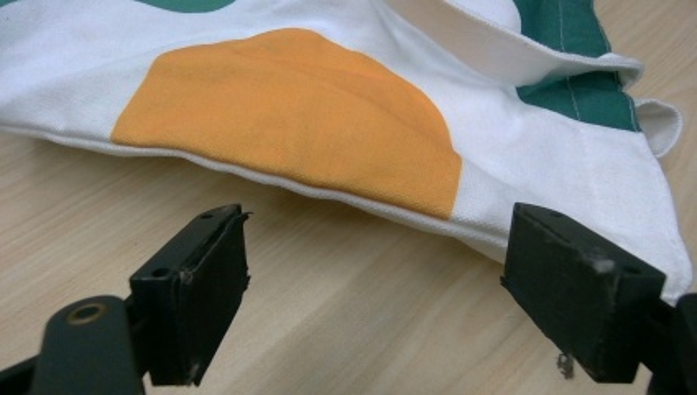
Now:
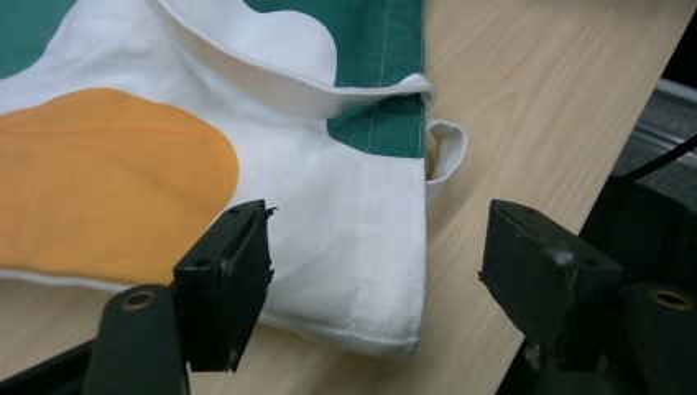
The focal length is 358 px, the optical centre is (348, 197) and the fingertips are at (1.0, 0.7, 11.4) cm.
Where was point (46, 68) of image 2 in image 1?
[246, 6]
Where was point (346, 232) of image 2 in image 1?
[579, 190]
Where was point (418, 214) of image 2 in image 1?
[659, 181]
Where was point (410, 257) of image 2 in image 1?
[659, 220]
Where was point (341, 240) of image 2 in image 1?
[576, 196]
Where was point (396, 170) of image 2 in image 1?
[619, 139]
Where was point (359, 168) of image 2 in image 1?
[577, 133]
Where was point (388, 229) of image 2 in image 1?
[629, 191]
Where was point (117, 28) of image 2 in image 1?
out of view
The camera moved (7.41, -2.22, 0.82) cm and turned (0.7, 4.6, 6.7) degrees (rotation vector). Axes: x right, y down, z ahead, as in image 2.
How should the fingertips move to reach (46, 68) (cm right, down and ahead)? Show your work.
In image 1: (246, 6)
Lens distortion: small
Corrected for the turn = (246, 6) rotated by (-0.7, -4.6, -6.7) degrees = (193, 21)
Parallax in x = 193 - 46 = 147 px
Pixels from centre = 193 - 348 = -155 px
Depth = (focal length · move right - pixels from centre · move ahead) / parallax = (358 · 7.41 - (-155) · 0.82) / 147 = (2652.78 - (-127.1)) / 147 = 2779.88 / 147 = 18.9 cm
Right of the camera ≈ -16.1 cm
Down from the camera ≈ -6.9 cm
From the fingertips = (right, down, depth) - fingertips = (-16.1, -6.9, 18.9) - (1.0, 0.7, 11.4) = (-17.1, -7.6, 7.5) cm
If I closed now, would that point be between the fingertips? no
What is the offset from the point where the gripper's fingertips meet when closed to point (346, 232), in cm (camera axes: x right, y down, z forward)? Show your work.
In image 1: (579, 190)
Lens distortion: small
Corrected for the turn = (579, 190) rotated by (-0.7, -4.6, -6.7) degrees = (538, 171)
Parallax in x = 538 - 346 = 192 px
Pixels from centre = 538 - 348 = 190 px
Depth = (focal length · move right - pixels from centre · move ahead) / parallax = (358 · 7.41 - 190 · 0.82) / 192 = (2652.78 - 155.8) / 192 = 2496.98 / 192 = 13.0 cm
Right of the camera = (x - centre x) · depth / focal length = (346 - 348) · 13.0 / 358 = -0.1 cm
Down from the camera = (y - centre y) · depth / focal length = (232 - 197) · 13.0 / 358 = 1.3 cm
From the fingertips = (right, down, depth) - fingertips = (-0.1, 1.3, 13.0) - (1.0, 0.7, 11.4) = (-1.1, 0.6, 1.6) cm
If I closed now, would that point be between the fingertips? maybe
